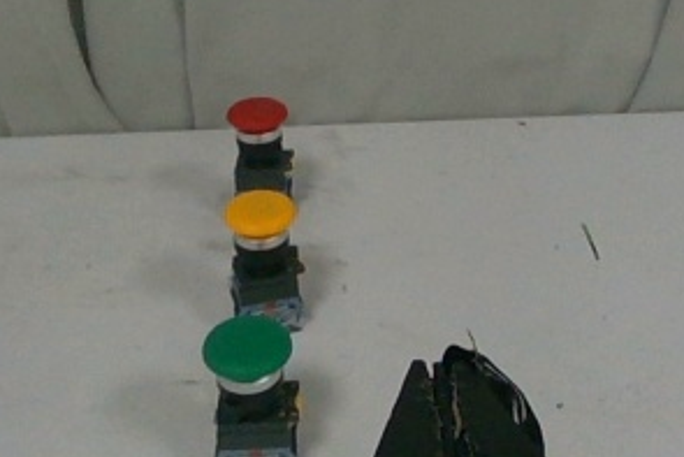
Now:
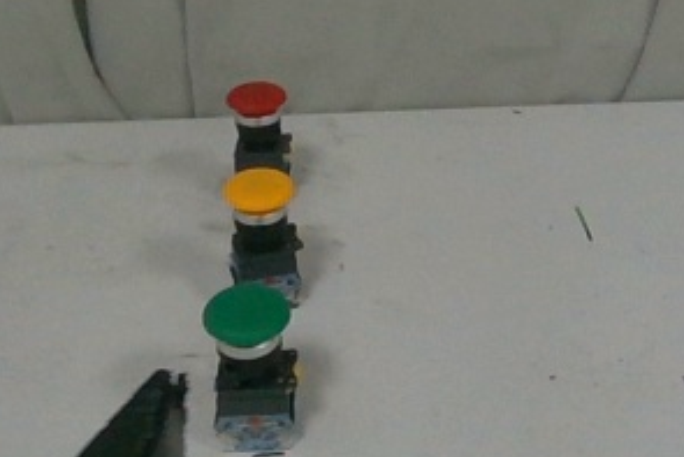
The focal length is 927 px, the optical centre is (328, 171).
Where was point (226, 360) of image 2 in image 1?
[226, 394]
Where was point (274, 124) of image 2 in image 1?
[276, 140]
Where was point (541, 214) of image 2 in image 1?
[547, 232]
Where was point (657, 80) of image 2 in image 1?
[665, 90]
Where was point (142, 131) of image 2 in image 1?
[141, 143]
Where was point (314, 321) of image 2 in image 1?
[315, 346]
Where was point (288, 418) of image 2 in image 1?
[290, 452]
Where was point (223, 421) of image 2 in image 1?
[224, 454]
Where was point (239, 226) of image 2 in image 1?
[240, 250]
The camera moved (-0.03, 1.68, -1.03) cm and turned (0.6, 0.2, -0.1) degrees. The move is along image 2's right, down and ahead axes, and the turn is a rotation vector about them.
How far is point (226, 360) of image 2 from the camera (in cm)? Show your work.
Match in image 1: (226, 394)
Lens distortion: small
Without the rotation = (226, 394) rotated by (-0.6, -0.2, 0.1) degrees = (222, 404)
Shift in y = 404 - 360 = 44 px
Pixels from centre = 404 - 171 = 233 px
Depth = (focal length · move down - pixels from centre · move ahead) / shift = (927 · 1.68 - 233 · (-1.03)) / 44 = (1557.36 - (-239.99)) / 44 = 1797.35 / 44 = 40.8 cm
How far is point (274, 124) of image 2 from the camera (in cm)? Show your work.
Match in image 1: (276, 140)
Lens distortion: small
Without the rotation = (276, 140) rotated by (-0.6, -0.2, 0.1) degrees = (273, 150)
Shift in y = 150 - 124 = 26 px
Pixels from centre = 150 - 171 = -21 px
Depth = (focal length · move down - pixels from centre · move ahead) / shift = (927 · 1.68 - (-21) · (-1.03)) / 26 = (1557.36 - 21.63) / 26 = 1535.73 / 26 = 59.1 cm
